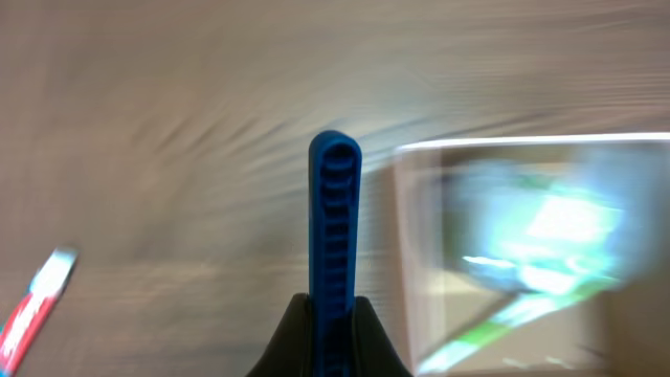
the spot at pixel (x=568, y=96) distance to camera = 32.4 centimetres
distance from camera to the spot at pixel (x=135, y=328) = 28.8 centimetres
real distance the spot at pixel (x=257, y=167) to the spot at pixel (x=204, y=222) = 6.7 centimetres
